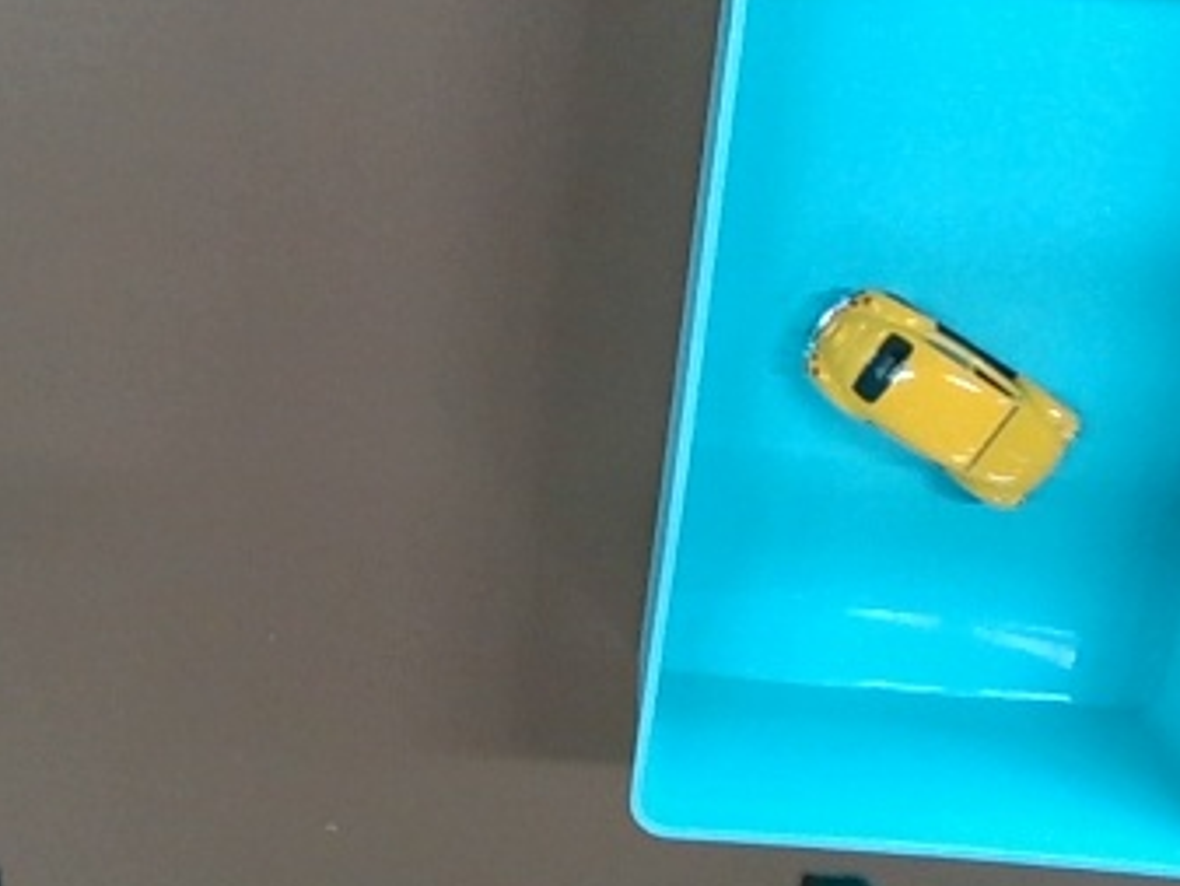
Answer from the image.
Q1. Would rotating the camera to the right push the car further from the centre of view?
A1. No.

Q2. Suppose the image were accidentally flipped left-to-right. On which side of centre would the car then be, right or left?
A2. Left.

